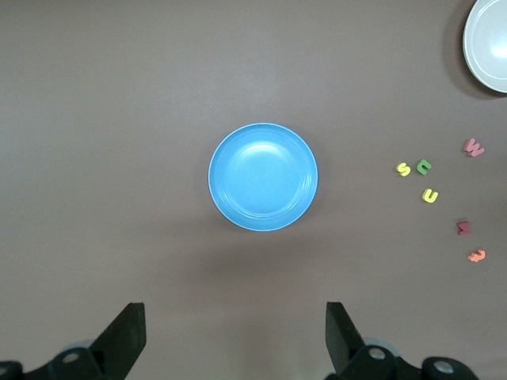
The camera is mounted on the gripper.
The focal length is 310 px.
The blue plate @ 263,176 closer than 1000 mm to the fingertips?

yep

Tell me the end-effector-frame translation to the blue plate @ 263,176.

right: 23 mm, up: 57 mm and forward: 414 mm

